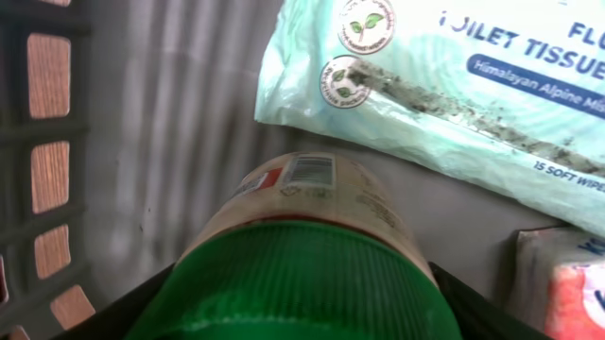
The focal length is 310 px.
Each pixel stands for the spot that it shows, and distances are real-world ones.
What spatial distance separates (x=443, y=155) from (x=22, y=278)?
0.481 feet

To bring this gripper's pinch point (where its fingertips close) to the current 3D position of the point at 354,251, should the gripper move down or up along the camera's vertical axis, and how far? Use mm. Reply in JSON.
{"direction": "up", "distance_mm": 17}

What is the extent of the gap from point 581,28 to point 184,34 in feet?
0.373

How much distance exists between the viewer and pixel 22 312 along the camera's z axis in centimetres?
10.8

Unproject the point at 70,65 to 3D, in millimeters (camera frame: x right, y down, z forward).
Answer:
(-76, -34, 99)

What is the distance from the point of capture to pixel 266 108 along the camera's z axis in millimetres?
97

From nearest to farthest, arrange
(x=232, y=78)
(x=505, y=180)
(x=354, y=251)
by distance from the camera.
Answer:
(x=354, y=251) → (x=505, y=180) → (x=232, y=78)

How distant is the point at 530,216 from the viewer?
0.368 ft

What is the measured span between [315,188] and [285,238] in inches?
0.86

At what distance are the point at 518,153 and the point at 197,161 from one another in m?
0.109

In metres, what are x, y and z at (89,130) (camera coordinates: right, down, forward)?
(-0.080, -0.015, 0.113)

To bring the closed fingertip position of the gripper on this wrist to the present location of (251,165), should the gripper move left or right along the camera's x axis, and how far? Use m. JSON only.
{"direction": "left", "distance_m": 0.019}

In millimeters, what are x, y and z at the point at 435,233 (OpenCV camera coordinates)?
(52, 25, 120)

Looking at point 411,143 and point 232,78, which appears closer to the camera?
point 411,143

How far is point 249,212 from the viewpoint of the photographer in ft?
0.245

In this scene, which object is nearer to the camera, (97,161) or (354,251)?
(354,251)

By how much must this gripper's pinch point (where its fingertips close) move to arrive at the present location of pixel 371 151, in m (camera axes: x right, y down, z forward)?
(0.026, -0.041, 0.018)

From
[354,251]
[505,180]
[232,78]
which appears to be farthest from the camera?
[232,78]

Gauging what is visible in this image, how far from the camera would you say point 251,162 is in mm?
121

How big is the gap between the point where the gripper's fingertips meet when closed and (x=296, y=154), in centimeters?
4.3

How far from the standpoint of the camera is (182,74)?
0.372 feet

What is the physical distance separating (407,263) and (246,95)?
0.261 ft

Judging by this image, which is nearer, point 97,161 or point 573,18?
point 573,18

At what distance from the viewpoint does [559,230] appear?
0.352 feet

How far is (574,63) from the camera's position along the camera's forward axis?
70 mm

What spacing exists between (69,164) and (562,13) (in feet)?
0.503

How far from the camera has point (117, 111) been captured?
11.7 centimetres
